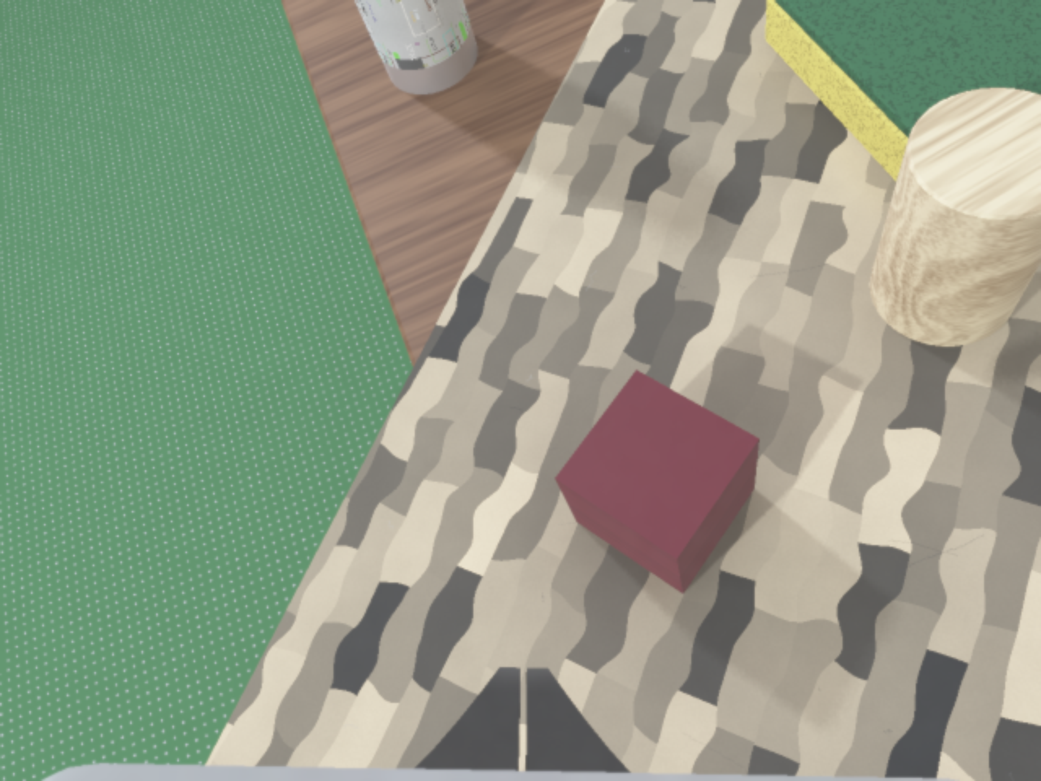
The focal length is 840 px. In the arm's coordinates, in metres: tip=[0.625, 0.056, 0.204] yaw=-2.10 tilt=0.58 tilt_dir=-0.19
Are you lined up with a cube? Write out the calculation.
Cube: pixel (661, 479)
Spot straight below the gripper: (616, 743)
Gap right in the image ≈ 0.019 m
Gap up in the image ≈ 0.068 m
Image right, in the arm's axes = (cos(yaw), sin(yaw)) = (cos(-2.10), sin(-2.10)) = (-0.505, -0.863)
Image up, in the arm's axes = (-sin(yaw), cos(yaw)) = (0.863, -0.505)
Move = gap right · image right + gap up · image up = 0.019 · (-0.505, -0.863) + 0.068 · (0.863, -0.505) = (0.049, -0.051) m
New position = tip + move = (0.625, 0.056) + (0.049, -0.051) = (0.674, 0.005) m
Length of the move = √(0.049² + (-0.051)²) = 0.071 m
Lined up (within 0.02 m)? 0.071 ≥ 0.02, so no
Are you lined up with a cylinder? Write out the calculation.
Cylinder: pixel (963, 218)
Spot straight below the gripper: (616, 743)
Gap right in the image ≈ 0.106 m
Gap up in the image ≈ 0.129 m
Image right, in the arm's axes = (cos(yaw), sin(yaw)) = (cos(-2.10), sin(-2.10)) = (-0.505, -0.863)
Image up, in the arm's axes = (-sin(yaw), cos(yaw)) = (0.863, -0.505)
Move = gap right · image right + gap up · image up = 0.106 · (-0.505, -0.863) + 0.129 · (0.863, -0.505) = (0.058, -0.157) m
New position = tip + move = (0.625, 0.056) + (0.058, -0.157) = (0.683, -0.101) m
Length of the move = √(0.058² + (-0.157)²) = 0.167 m
Lined up (within 0.02 m)? 0.167 ≥ 0.02, so no
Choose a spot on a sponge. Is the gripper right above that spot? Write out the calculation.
Sponge: pixel (903, 57)
Spot straight below the gripper: (616, 743)
Gap right in the image ≈ 0.115 m
Gap up in the image ≈ 0.232 m
Image right, in the arm's axes = (cos(yaw), sin(yaw)) = (cos(-2.10), sin(-2.10)) = (-0.505, -0.863)
Image up, in the arm's axes = (-sin(yaw), cos(yaw)) = (0.863, -0.505)
Move = gap right · image right + gap up · image up = 0.115 · (-0.505, -0.863) + 0.232 · (0.863, -0.505) = (0.142, -0.216) m
New position = tip + move = (0.625, 0.056) + (0.142, -0.216) = (0.767, -0.160) m
Length of the move = √(0.142² + (-0.216)²) = 0.258 m
Lined up (within 0.02 m)? 0.258 ≥ 0.02, so no
